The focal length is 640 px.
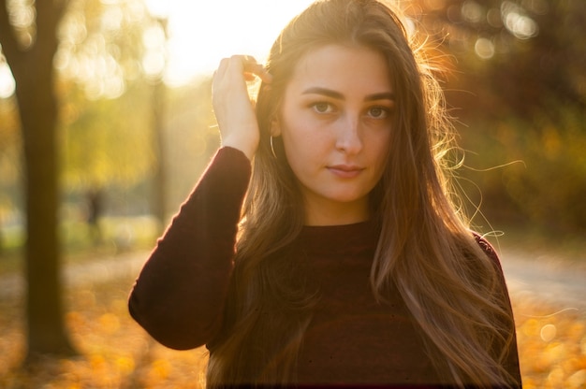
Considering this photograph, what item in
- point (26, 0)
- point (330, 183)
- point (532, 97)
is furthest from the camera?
point (532, 97)

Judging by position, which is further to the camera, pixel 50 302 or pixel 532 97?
pixel 532 97

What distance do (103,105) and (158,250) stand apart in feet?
68.5

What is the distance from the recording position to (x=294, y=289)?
2.22 m

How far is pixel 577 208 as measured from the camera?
1784cm

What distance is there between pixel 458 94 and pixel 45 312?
52.9 feet

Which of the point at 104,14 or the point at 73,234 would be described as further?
the point at 73,234

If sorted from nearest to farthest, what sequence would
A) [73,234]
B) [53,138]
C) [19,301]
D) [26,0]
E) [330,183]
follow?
1. [330,183]
2. [53,138]
3. [26,0]
4. [19,301]
5. [73,234]

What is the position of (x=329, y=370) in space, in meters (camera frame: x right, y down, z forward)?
(0.12, 0.56, 2.05)

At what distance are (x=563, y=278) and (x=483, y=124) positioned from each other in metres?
10.2

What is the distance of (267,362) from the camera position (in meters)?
2.12

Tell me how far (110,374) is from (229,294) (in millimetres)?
5114

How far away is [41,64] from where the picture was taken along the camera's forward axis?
23.3 feet

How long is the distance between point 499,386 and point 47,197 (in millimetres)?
6398

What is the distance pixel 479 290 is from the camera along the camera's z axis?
226cm

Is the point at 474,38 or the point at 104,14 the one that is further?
the point at 474,38

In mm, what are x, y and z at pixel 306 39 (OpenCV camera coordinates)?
(48, -545, 2268)

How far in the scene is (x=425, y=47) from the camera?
2.71m

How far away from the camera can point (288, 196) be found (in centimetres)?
242

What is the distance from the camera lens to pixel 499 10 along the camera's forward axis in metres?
18.9

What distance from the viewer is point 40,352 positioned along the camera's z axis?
7.35m

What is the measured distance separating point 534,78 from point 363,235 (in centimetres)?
1748

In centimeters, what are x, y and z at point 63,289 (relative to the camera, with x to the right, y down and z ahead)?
(-279, 115, 781)
